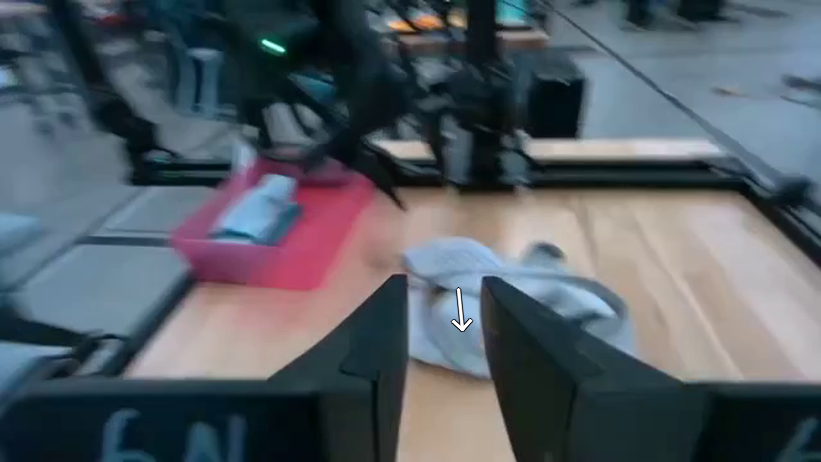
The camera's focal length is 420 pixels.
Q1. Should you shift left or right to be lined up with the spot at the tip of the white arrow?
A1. Right.

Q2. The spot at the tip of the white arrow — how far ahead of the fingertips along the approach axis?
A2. 23.2 centimetres.

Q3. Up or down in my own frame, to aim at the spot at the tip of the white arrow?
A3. Down.

